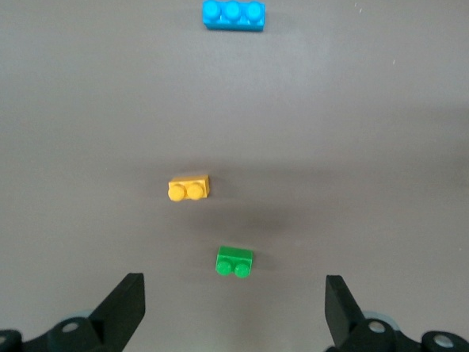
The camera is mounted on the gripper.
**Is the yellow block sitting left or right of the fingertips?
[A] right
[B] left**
B

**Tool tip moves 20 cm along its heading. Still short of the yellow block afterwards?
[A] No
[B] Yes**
B

